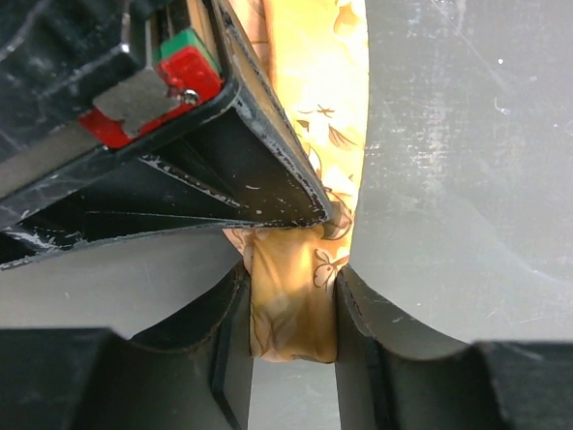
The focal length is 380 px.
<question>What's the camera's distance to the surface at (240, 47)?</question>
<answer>about 71 mm</answer>
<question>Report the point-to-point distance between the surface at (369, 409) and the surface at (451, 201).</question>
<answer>about 94 mm</answer>
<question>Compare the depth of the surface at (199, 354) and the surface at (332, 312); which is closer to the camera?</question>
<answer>the surface at (199, 354)</answer>
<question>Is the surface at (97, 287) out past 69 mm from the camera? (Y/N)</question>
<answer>Y</answer>
